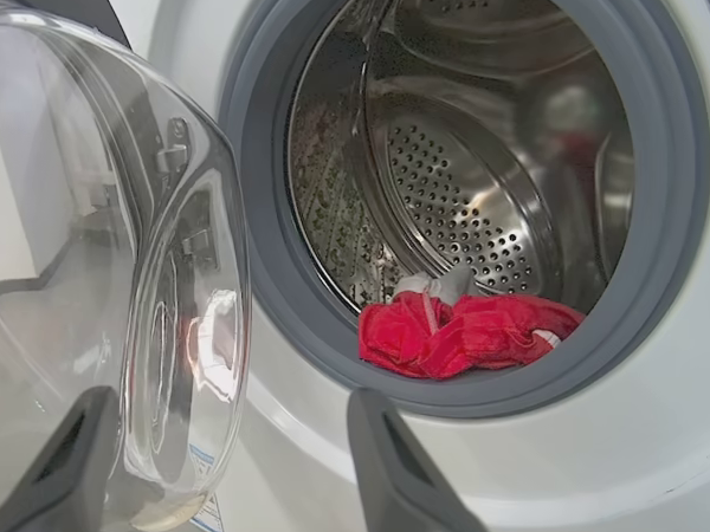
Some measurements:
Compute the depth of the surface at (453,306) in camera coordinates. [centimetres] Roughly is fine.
Close to 48 centimetres.
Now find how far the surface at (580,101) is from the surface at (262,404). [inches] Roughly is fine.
Around 17 inches, point to point.
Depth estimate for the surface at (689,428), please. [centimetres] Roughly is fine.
Roughly 35 centimetres from the viewpoint.
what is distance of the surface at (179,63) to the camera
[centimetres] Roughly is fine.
The surface at (179,63) sits about 45 centimetres away.
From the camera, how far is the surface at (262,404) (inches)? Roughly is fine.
It's about 20 inches away.
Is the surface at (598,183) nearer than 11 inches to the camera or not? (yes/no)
no
